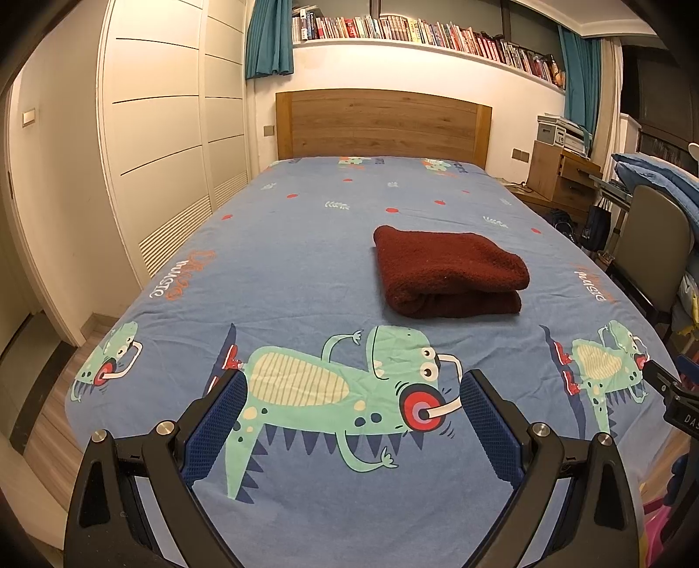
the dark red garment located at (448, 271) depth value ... 39 centimeters
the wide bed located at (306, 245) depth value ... 64 centimeters
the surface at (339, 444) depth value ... 28 centimeters
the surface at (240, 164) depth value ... 167 centimeters
